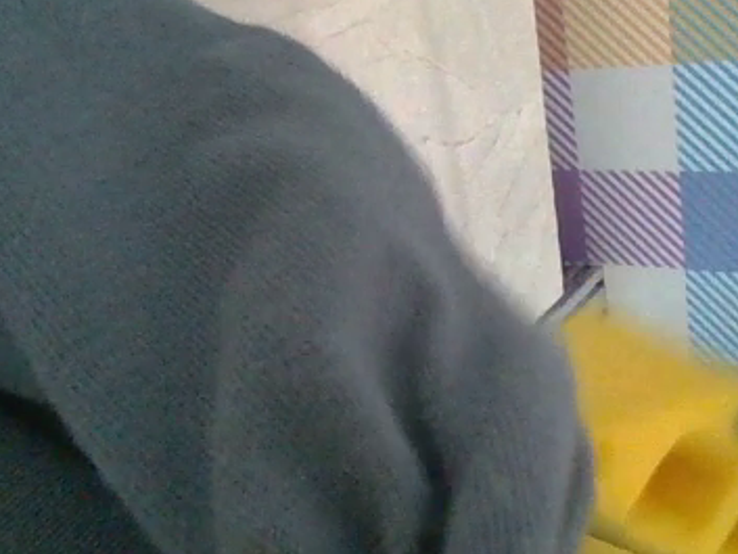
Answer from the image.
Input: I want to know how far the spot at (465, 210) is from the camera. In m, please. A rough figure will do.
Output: 0.53 m.
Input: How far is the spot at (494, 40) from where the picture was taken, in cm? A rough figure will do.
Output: 54 cm.
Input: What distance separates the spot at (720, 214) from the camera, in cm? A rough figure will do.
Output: 63 cm.
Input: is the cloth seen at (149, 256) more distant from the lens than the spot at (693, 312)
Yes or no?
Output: No.
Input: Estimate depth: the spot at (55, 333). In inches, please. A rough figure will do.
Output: 3 in.
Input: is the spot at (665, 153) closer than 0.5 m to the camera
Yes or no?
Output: No.
